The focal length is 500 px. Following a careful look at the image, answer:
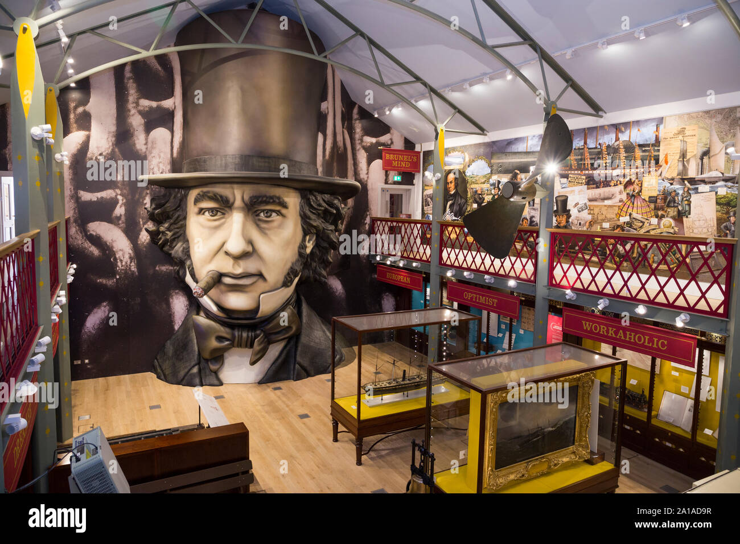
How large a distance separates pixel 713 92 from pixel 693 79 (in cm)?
39

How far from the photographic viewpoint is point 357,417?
7664 mm

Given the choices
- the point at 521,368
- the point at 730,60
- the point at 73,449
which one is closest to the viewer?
the point at 73,449

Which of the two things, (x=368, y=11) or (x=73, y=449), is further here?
(x=368, y=11)

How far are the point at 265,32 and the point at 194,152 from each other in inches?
124

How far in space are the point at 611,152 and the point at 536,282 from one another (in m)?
3.04

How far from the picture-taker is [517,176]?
37.9 ft

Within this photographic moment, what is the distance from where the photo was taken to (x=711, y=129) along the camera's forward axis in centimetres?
809

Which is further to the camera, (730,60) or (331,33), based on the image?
(331,33)

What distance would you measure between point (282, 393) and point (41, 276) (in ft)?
21.0

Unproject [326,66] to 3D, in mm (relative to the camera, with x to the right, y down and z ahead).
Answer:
(-1091, -5157, 12414)

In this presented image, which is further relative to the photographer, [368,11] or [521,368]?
[368,11]

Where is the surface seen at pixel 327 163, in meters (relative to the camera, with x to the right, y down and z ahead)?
(-1.15, -2.90, 13.27)

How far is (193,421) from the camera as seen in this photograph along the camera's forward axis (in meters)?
9.36

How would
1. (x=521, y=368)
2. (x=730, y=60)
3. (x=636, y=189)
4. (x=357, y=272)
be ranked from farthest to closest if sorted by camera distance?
(x=357, y=272) > (x=636, y=189) > (x=730, y=60) > (x=521, y=368)

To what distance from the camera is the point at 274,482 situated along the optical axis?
7.22 m

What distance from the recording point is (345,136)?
13.6m

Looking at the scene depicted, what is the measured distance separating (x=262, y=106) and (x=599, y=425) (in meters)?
8.70

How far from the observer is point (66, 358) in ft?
27.2

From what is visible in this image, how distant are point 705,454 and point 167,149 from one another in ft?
39.3

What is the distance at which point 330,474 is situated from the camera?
749 centimetres

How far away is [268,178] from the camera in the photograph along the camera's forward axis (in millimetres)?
10078

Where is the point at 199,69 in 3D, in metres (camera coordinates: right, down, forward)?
(-3.70, -4.40, 10.76)
